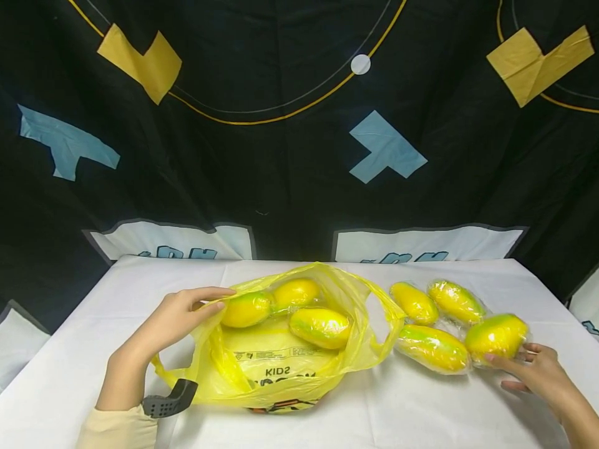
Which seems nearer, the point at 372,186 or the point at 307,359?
the point at 307,359

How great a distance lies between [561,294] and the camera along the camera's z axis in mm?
644

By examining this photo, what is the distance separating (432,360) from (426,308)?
0.100 m

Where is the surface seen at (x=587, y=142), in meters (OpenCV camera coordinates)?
(0.500, -0.158, 0.520)

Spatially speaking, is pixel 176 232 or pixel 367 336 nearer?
pixel 367 336

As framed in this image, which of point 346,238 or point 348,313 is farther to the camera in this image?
point 346,238

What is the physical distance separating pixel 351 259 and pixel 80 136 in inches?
23.94

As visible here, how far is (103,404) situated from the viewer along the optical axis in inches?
12.85

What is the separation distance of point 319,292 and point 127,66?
522 mm

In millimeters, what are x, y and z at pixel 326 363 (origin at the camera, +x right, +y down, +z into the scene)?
(46, 257, 503)

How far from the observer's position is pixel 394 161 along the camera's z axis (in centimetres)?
53.9

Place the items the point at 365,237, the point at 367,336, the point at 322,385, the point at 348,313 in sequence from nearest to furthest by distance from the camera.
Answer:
1. the point at 322,385
2. the point at 367,336
3. the point at 348,313
4. the point at 365,237

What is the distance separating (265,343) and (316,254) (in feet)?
0.856

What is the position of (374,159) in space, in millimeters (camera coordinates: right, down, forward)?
(131, -125, 524)

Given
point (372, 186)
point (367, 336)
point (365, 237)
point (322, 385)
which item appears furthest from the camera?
point (365, 237)

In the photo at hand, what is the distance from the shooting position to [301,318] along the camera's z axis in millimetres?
533

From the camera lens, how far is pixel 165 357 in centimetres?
50.3

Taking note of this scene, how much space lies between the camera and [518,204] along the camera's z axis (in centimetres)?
61.1

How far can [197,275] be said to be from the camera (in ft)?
2.258

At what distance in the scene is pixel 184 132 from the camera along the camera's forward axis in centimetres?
53.8

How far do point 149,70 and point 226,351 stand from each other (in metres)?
0.527

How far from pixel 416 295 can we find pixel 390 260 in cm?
17.1

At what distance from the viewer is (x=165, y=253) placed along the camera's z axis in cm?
74.6
